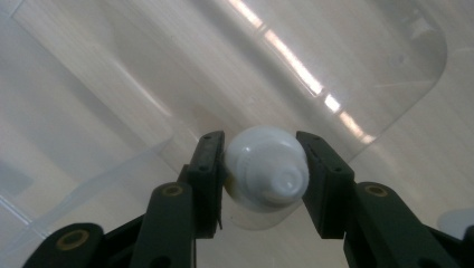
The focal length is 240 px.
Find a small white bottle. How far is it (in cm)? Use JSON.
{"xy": [265, 155], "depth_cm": 8.1}
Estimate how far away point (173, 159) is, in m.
0.164
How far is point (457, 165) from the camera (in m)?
0.157
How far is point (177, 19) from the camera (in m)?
0.147
